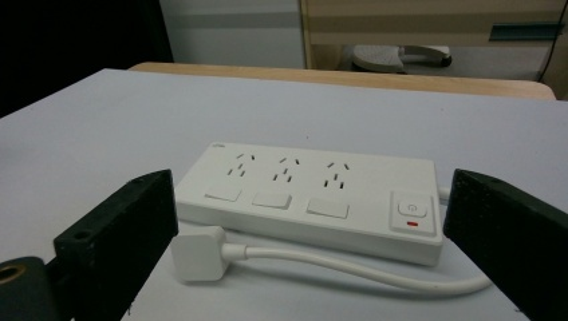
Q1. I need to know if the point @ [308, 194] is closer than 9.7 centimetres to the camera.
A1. No.

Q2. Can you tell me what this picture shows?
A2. A white power strip with its cable and plug lies on a pale tabletop, between the two dark fingers of a gripper.

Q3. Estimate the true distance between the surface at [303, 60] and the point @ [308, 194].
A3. 138.6 centimetres.

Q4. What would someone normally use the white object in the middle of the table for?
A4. Powering several electrical devices.

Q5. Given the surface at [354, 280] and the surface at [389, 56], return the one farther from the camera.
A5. The surface at [389, 56].

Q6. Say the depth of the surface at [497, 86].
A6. 40.5 centimetres.

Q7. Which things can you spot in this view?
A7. I can see a power strip, a white cable with a plug, a table and dark gripper fingers.

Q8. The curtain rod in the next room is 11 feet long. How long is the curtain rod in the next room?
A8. The curtain rod in the next room is 11 feet long.

